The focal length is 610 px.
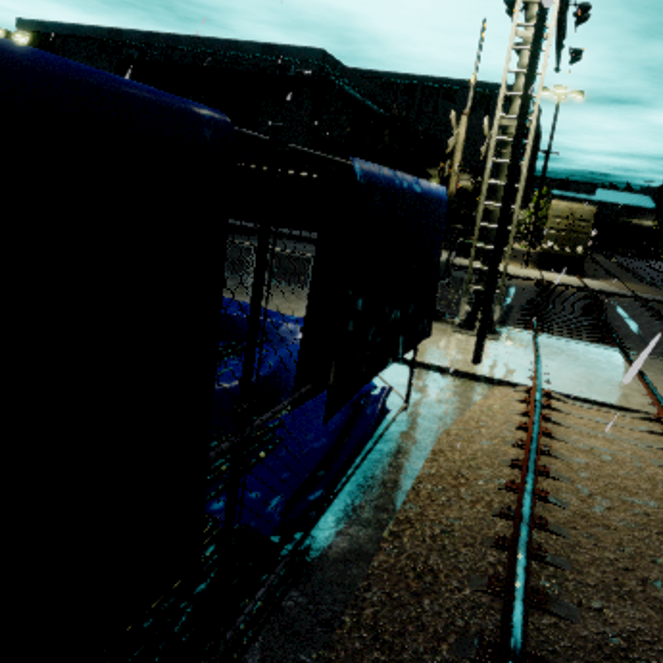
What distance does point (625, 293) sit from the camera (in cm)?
2925

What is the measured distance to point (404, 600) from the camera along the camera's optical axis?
15.1 ft

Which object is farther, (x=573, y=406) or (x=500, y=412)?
(x=573, y=406)

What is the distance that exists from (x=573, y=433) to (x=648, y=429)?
1.51 meters

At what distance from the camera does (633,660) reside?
414 cm

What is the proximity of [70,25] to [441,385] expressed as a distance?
41166 millimetres

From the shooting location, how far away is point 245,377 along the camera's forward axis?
11.0 feet

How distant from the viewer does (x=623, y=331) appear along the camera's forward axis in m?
18.9

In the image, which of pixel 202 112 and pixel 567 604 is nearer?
pixel 202 112

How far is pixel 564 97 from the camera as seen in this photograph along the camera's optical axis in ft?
107

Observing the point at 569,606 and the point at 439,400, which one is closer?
the point at 569,606

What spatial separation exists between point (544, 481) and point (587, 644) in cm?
267

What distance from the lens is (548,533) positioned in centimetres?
565

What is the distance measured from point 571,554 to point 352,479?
229 cm

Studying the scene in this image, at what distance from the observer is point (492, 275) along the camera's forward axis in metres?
11.1

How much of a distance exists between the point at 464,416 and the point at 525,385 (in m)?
2.17

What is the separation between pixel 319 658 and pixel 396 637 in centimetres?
53

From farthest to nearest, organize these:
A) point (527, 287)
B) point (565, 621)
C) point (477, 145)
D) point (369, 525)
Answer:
point (477, 145)
point (527, 287)
point (369, 525)
point (565, 621)

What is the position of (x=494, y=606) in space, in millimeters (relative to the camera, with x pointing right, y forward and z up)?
(1211, 4507, -2005)

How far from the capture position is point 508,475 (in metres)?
6.78

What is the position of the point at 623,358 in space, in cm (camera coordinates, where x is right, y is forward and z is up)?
(686, 1391, -62)

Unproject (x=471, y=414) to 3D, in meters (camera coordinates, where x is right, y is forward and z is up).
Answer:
(2.12, 9.09, -1.22)

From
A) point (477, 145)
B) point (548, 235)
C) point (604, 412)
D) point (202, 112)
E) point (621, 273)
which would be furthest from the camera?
point (477, 145)
